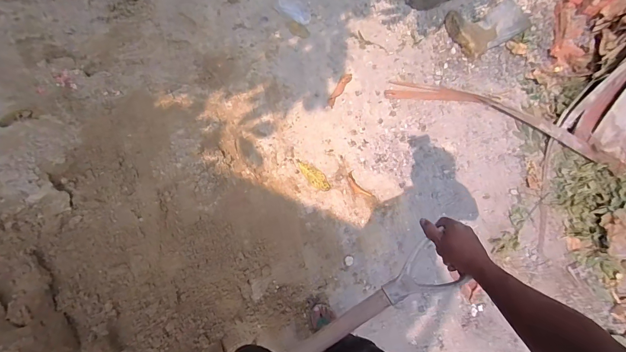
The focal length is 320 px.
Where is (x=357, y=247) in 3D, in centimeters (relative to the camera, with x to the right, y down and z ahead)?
(19.6, 31.6, 142.9)

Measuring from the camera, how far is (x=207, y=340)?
3.955ft

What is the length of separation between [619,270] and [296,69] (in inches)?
67.84

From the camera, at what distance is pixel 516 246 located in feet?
4.64

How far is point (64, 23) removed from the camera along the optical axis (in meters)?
1.41

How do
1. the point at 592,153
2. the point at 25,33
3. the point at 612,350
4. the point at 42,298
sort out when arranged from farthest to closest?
the point at 592,153 > the point at 25,33 > the point at 42,298 > the point at 612,350

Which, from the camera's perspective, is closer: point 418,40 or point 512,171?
point 512,171

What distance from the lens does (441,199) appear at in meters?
1.47

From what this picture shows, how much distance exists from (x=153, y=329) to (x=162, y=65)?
110.4cm

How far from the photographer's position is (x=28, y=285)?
3.378 feet

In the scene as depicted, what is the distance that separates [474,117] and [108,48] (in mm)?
1689

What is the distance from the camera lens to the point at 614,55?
1372 millimetres

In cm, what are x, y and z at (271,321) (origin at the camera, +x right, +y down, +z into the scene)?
(-16.8, 59.1, 131.7)

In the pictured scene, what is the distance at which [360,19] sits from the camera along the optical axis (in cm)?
171.7

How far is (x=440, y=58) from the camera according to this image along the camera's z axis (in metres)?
1.64

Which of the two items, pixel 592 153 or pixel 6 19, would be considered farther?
pixel 592 153

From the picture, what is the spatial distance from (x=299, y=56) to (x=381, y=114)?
0.51 meters

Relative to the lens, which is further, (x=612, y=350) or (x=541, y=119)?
(x=541, y=119)

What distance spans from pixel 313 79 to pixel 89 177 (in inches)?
41.43

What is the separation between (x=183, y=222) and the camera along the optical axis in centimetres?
129.0

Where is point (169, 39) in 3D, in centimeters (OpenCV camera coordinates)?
(-67.4, -64.2, 151.7)

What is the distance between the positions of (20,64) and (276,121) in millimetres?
1035

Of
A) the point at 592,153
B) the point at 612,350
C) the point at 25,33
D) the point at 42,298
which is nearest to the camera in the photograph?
the point at 612,350
